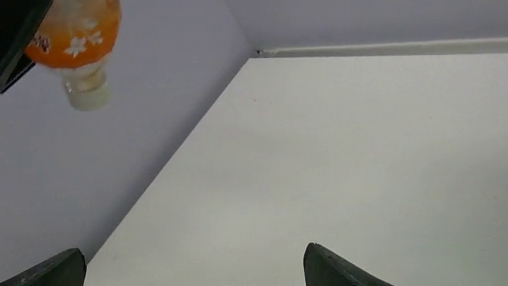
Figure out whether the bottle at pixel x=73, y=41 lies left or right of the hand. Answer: Left
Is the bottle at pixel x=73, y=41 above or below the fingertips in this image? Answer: Above
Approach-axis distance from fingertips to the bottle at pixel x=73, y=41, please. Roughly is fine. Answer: Around 13 cm
